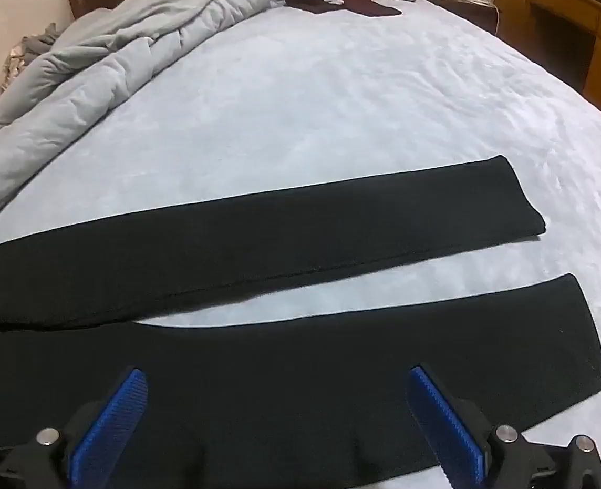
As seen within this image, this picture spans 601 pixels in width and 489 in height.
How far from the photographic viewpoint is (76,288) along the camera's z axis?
0.310 meters

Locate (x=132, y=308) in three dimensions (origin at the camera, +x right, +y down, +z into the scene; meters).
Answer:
(-0.166, 0.061, 0.285)

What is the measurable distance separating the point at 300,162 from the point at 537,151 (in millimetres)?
348

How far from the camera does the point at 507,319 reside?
219 millimetres

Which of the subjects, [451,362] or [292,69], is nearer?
[451,362]

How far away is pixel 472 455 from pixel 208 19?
1.183 metres

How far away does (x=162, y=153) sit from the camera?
1.624 feet

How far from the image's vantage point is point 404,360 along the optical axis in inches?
8.48

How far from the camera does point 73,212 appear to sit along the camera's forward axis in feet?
1.415

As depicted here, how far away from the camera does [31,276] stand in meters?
0.328

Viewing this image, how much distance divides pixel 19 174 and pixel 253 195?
0.594 meters

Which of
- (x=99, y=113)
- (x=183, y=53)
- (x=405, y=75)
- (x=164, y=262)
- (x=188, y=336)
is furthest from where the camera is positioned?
(x=183, y=53)

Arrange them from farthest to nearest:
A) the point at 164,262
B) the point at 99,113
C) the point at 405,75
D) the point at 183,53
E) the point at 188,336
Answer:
the point at 183,53, the point at 99,113, the point at 405,75, the point at 164,262, the point at 188,336

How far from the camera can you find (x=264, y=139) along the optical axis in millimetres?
466

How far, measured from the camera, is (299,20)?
90.5cm

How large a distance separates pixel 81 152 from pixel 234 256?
53.4 cm

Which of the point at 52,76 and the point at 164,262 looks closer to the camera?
the point at 164,262

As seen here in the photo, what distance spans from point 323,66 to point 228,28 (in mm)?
586

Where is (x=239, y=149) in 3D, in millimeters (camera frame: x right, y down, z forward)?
(-88, -141, 459)

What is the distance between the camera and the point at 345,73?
1.933 feet

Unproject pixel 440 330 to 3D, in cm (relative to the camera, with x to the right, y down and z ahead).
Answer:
(10.8, 6.3, 22.4)

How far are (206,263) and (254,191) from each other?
12.4 cm

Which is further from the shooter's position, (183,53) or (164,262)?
(183,53)
